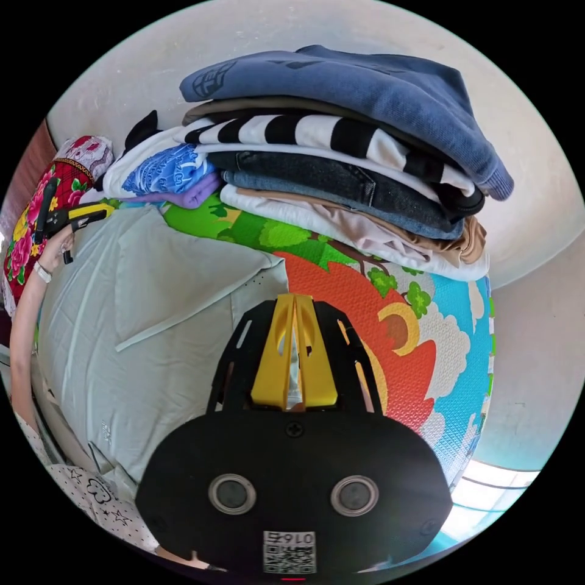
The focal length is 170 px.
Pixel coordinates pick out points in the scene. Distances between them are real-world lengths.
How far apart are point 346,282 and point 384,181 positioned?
16.1cm

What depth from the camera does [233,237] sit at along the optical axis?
296mm

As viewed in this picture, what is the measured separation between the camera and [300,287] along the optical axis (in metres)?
0.267

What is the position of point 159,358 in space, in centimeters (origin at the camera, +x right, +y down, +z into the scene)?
(-21.2, 9.8, 21.1)

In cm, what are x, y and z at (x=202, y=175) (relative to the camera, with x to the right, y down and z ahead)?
(-18.0, -23.7, 25.9)

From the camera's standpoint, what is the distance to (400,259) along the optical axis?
0.881 feet

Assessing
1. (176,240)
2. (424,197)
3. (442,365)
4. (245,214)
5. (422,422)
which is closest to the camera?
(424,197)

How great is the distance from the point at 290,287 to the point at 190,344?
176mm

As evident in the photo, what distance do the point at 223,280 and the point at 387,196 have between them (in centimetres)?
25.7

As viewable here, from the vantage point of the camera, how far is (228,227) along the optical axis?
304 mm

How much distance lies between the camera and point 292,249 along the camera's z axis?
11.56 inches

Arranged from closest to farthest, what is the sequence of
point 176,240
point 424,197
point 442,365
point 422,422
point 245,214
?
point 424,197 → point 422,422 → point 442,365 → point 176,240 → point 245,214

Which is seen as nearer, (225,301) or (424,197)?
(424,197)

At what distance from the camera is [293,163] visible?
0.618 feet

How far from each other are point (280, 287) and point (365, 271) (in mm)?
151

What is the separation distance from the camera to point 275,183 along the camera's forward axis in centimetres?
25.0

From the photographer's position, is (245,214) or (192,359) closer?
(192,359)

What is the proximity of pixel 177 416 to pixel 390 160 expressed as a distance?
419 mm

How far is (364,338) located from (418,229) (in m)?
0.190

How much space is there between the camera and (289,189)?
9.85 inches

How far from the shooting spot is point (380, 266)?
29.2cm

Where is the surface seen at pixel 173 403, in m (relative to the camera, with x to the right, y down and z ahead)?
(-0.181, 0.160, 0.190)

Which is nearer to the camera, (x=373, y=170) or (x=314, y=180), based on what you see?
(x=373, y=170)
